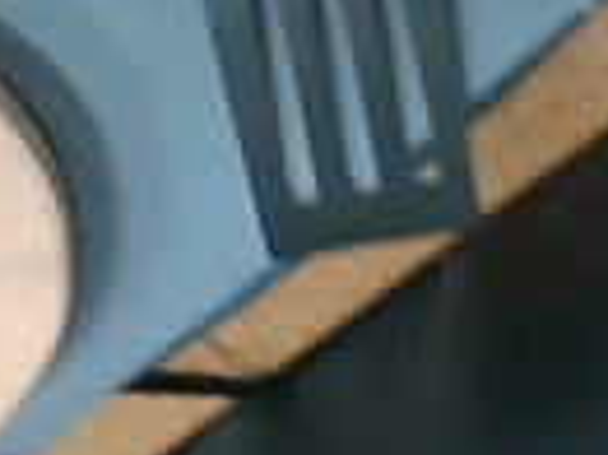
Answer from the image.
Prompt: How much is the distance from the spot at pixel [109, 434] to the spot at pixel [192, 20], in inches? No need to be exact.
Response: 15 in

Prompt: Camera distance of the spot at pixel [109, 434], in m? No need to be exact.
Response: 0.62 m

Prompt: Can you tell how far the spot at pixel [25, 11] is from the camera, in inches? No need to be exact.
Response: 10 in

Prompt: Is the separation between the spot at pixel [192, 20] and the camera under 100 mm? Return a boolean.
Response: False

